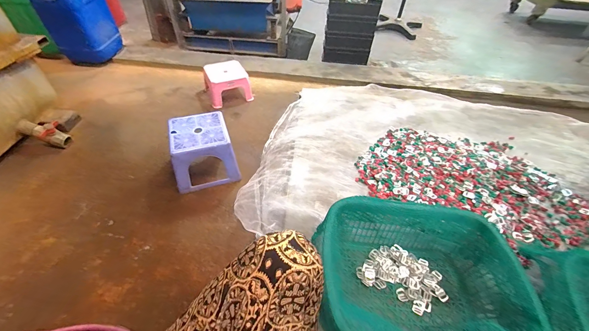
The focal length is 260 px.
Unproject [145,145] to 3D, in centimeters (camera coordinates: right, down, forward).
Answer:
(-72.4, -9.7, 127.8)

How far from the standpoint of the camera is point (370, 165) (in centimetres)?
103.5

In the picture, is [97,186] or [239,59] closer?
[97,186]

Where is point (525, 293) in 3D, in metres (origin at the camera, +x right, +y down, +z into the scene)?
(0.512, 0.284, 0.583)

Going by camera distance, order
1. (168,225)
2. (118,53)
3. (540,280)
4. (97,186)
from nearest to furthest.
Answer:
(540,280)
(168,225)
(97,186)
(118,53)

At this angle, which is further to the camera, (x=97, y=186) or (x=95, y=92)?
(x=95, y=92)

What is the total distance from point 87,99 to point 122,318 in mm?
1279

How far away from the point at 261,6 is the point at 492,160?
189.8 cm

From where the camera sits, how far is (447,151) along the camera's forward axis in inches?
41.57

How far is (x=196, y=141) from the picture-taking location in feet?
3.267

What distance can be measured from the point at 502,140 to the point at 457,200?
56.4 cm

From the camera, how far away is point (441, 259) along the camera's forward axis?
0.795m

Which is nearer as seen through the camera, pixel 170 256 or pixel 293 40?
pixel 170 256

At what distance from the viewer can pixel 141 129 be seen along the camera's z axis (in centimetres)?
137.5

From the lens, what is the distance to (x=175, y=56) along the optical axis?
6.446ft

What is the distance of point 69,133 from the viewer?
4.274ft

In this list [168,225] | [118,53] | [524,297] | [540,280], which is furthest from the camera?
[118,53]

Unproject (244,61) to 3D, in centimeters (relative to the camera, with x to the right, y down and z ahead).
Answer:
(-37.5, -77.9, 196.9)

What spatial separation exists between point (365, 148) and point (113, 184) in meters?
1.063

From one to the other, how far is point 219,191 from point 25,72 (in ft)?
3.300

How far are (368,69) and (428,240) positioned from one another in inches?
57.76

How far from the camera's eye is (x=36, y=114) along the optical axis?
50.31 inches

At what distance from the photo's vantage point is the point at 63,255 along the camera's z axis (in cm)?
88.2
